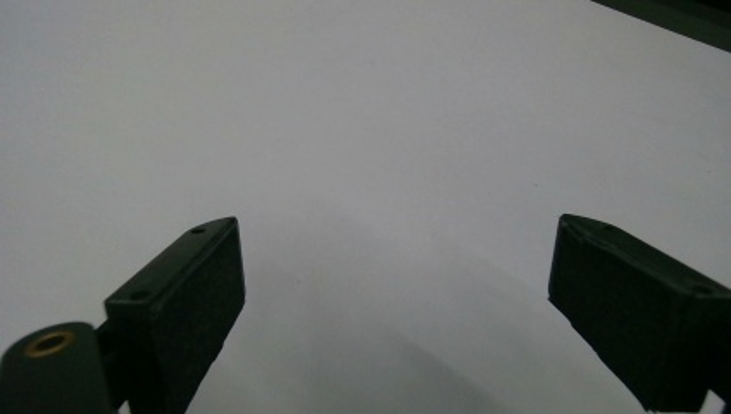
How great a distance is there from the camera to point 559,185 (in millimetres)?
187

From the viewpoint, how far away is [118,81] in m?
0.185

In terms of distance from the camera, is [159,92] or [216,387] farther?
[159,92]

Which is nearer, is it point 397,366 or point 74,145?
point 397,366

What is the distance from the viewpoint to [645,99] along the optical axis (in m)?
0.252

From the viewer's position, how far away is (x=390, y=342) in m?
0.126

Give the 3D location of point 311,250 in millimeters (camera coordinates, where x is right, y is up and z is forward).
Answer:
(-20, -17, 143)

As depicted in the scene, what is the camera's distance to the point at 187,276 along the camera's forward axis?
0.068 meters

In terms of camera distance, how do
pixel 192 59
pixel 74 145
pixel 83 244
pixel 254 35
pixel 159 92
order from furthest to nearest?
pixel 254 35
pixel 192 59
pixel 159 92
pixel 74 145
pixel 83 244

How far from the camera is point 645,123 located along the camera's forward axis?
0.767 feet

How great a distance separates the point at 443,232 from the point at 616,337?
8.6cm

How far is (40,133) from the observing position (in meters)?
0.158

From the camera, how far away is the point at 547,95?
237mm

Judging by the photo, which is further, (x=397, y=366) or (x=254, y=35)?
(x=254, y=35)

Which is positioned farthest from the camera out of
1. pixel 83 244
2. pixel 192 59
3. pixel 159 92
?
pixel 192 59

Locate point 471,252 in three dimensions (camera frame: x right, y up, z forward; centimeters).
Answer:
(4.4, -1.9, 15.4)

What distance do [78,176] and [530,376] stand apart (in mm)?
184

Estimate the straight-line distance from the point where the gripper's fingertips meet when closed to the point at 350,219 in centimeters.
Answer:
4.5

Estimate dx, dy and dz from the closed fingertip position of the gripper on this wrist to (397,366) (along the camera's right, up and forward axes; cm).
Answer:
(0.2, -4.5, 0.9)

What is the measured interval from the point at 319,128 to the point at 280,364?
0.367 ft

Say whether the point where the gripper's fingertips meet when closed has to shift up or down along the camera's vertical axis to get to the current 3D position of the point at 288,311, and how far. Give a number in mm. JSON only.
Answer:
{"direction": "down", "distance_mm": 29}

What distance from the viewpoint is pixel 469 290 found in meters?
0.143

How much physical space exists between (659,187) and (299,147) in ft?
0.622

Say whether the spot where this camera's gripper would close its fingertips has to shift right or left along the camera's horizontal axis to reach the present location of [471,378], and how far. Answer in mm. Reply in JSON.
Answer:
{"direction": "right", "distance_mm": 26}

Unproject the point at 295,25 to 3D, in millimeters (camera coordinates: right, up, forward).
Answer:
(-45, 118, 244)

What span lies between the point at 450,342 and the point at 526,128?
0.138m

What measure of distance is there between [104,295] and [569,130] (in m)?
0.238
